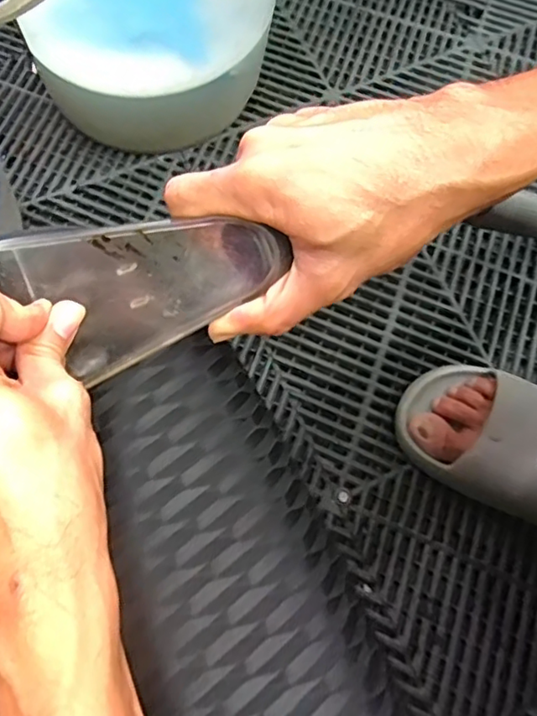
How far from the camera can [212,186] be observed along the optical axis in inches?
10.01

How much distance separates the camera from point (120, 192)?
632 mm

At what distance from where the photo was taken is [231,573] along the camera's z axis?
12.09 inches

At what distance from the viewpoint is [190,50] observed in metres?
0.505

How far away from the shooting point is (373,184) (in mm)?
246

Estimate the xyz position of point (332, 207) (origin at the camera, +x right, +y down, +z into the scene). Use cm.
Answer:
(2.6, -6.4, 24.5)

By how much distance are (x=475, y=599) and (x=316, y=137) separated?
0.497 metres

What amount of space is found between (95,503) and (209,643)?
10.5cm

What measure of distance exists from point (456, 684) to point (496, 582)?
0.291 feet

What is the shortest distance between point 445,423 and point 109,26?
492mm

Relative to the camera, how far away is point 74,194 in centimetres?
62.7

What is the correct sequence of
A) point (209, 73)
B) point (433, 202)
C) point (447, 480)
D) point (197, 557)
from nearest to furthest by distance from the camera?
point (433, 202), point (197, 557), point (209, 73), point (447, 480)

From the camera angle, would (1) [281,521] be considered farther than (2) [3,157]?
No

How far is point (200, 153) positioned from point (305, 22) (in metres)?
0.238

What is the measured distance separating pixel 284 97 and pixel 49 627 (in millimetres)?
617

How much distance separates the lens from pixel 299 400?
0.626m

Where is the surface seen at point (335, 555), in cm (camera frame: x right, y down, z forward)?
(3.0, 9.3, 33.4)

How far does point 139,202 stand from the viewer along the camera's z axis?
0.635 meters

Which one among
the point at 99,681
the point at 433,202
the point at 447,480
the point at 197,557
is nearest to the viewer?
the point at 99,681

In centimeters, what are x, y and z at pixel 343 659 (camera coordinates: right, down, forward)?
(3.1, 13.1, 31.6)

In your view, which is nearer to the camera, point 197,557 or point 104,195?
point 197,557

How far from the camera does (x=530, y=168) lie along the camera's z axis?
254 millimetres

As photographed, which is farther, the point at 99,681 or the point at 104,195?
the point at 104,195
